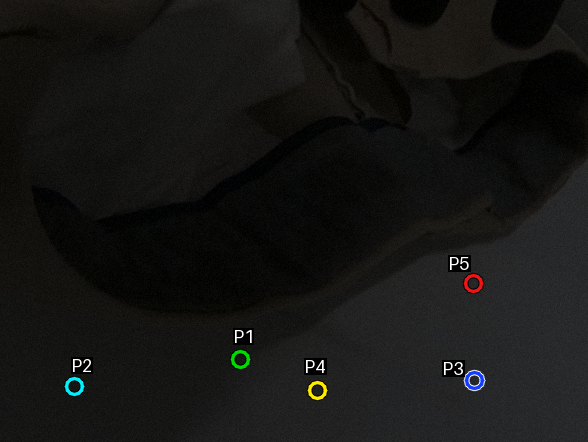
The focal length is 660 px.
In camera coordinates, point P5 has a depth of 243 mm.
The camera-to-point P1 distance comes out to 171 mm.
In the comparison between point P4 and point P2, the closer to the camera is point P2.
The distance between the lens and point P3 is 215 mm.
